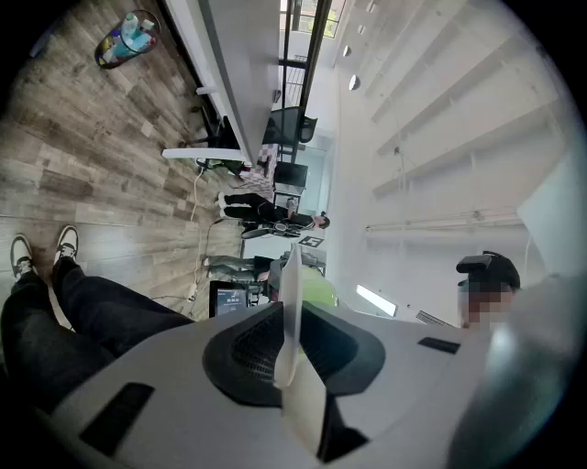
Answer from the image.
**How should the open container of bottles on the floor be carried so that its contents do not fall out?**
Upright and level

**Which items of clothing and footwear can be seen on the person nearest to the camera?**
Dark cap, dark trousers and shoes

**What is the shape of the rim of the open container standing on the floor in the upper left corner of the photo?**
Round

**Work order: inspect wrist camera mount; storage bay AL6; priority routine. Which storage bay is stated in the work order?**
AL6

**How far is point 176,206 to the spot at 288,308 (cm)?**
125.5 centimeters or so.

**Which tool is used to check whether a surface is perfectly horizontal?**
A spirit level

